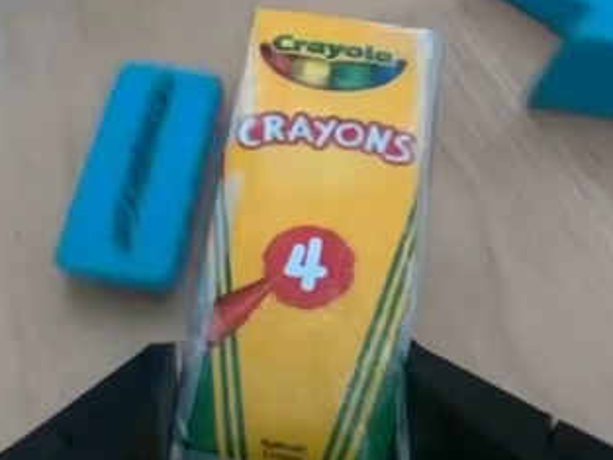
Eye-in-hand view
**If the hand sits mid-frame, which side of it, left or right, has less room to spare because of the blue eraser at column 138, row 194? Answer in JSON.**
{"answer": "left"}

**For someone behind the camera facing the same way, is the blue eraser on their right-hand side? Answer in JSON.**
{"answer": "no"}

